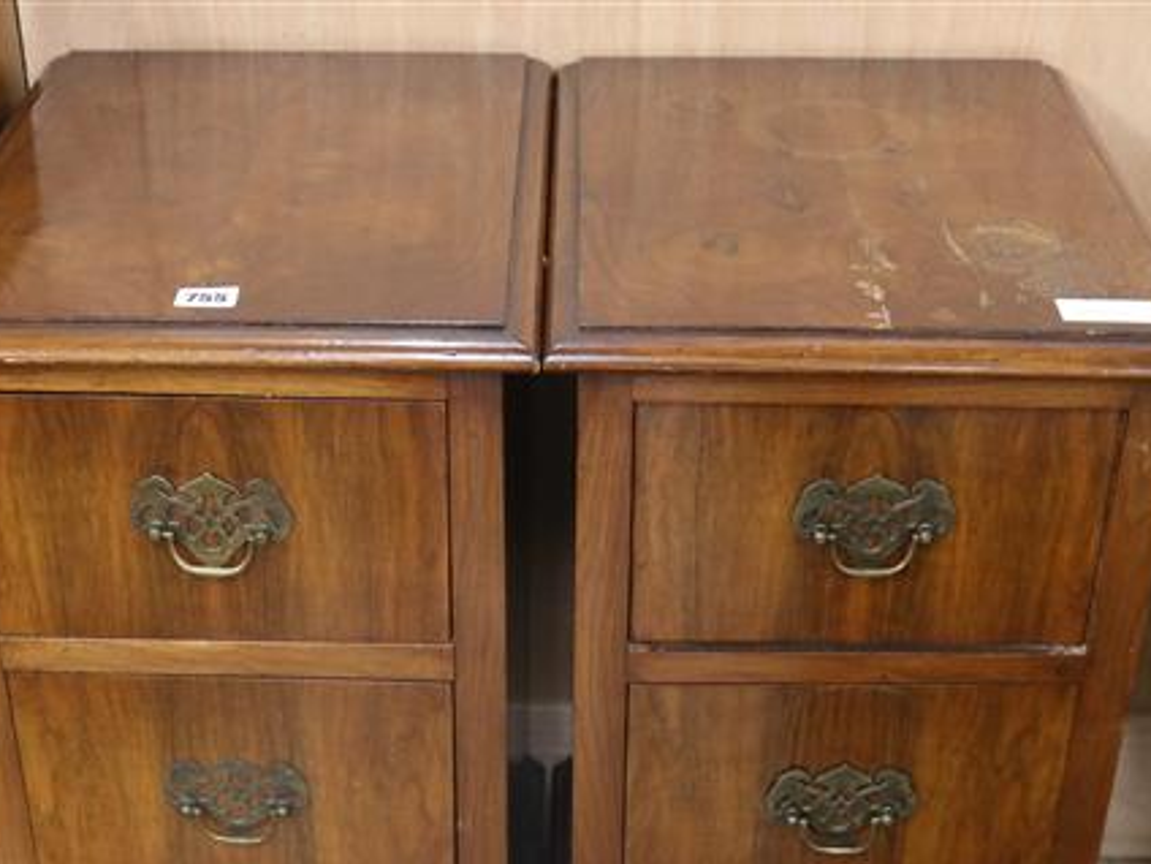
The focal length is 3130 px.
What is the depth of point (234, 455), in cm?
186.3
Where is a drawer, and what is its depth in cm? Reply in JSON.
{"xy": [867, 525], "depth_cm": 187.6}
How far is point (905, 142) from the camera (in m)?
2.07
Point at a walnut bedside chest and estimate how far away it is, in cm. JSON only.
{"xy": [240, 601], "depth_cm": 191.9}
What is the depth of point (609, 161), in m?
2.03
